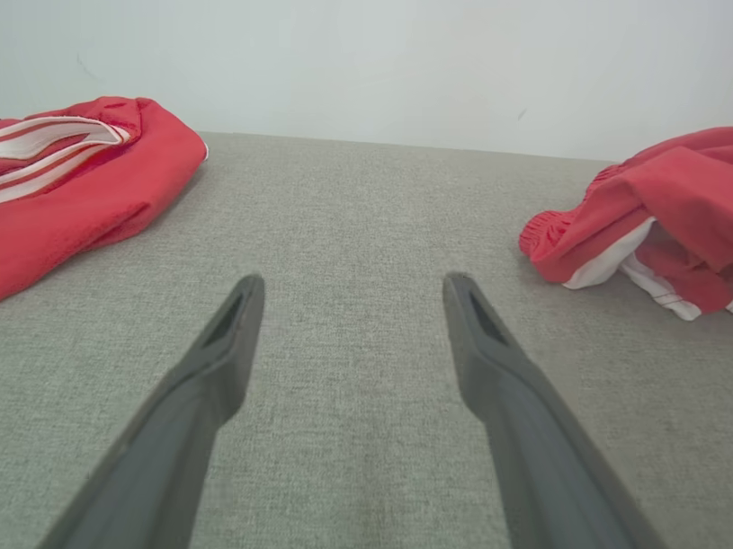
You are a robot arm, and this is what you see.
Depth estimate for the spot at pixel x=164, y=5, please. [centimeters] -> 53.3
In this photo, does the spot at pixel x=145, y=31 lie less than 100 cm from the point the shot was taken from? -> yep
the depth at the spot at pixel x=612, y=382 in centimeters? -> 21.7
Verify: the spot at pixel x=136, y=314 has smaller depth from the camera than the spot at pixel x=359, y=441. -> nope
What's the distance from my viewpoint to the spot at pixel x=128, y=194 in centimeters? -> 26.5
Give me the depth of the spot at pixel x=121, y=201. [centimeters] -> 25.8
